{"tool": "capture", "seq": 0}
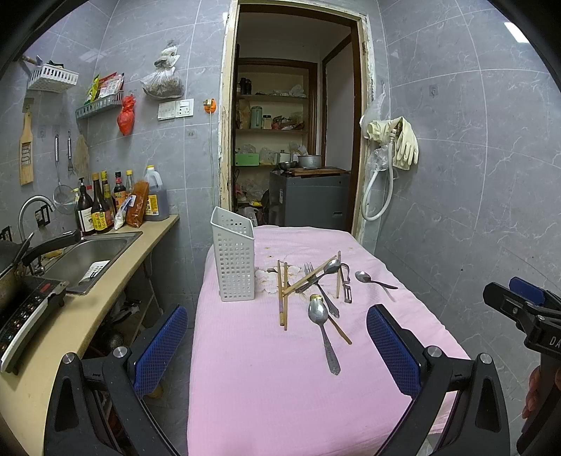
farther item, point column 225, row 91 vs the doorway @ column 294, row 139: The doorway @ column 294, row 139
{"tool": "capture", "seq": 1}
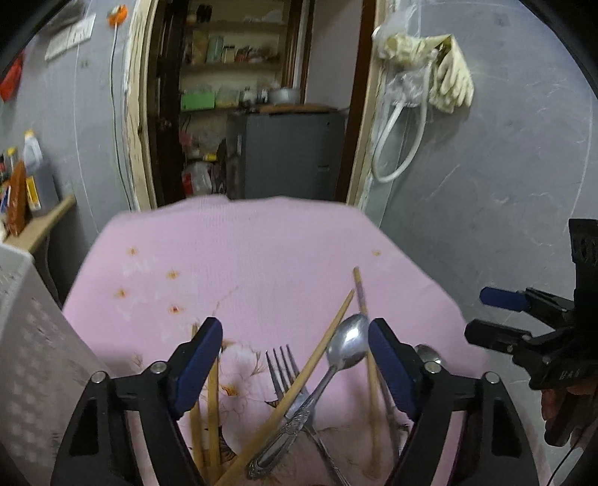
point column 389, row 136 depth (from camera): 639 millimetres
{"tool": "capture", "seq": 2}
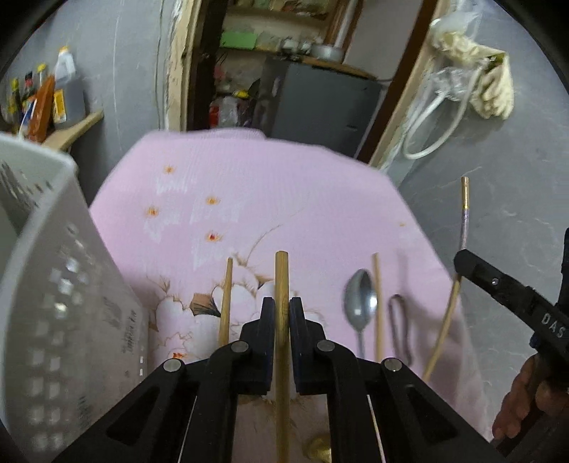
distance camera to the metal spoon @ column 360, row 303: 182 millimetres
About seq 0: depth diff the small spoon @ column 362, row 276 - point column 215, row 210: 75 millimetres
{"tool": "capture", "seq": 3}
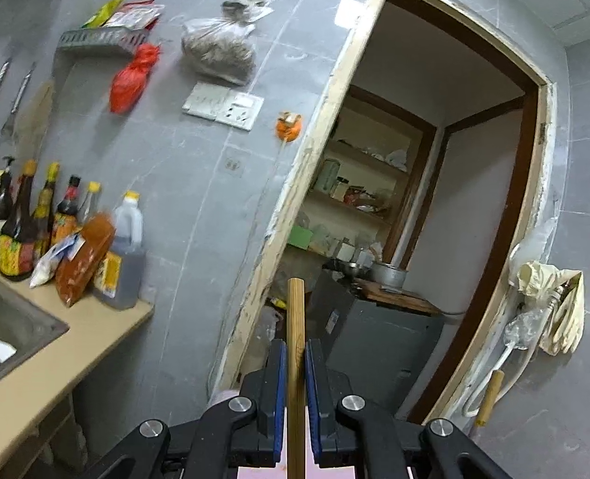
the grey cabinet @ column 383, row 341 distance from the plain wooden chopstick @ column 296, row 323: 1077 millimetres
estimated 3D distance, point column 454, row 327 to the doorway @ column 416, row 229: 860 millimetres
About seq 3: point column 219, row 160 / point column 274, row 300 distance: 1405 millimetres
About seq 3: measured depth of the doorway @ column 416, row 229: 1798 millimetres
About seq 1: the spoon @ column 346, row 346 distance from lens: 184 millimetres
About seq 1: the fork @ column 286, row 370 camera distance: 175 millimetres
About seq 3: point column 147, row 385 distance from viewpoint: 649 millimetres
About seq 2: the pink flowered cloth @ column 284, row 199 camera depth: 256 millimetres
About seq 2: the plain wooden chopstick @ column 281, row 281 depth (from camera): 133 millimetres
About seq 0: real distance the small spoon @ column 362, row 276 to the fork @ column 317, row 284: 122 millimetres
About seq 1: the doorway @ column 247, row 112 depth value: 870 millimetres
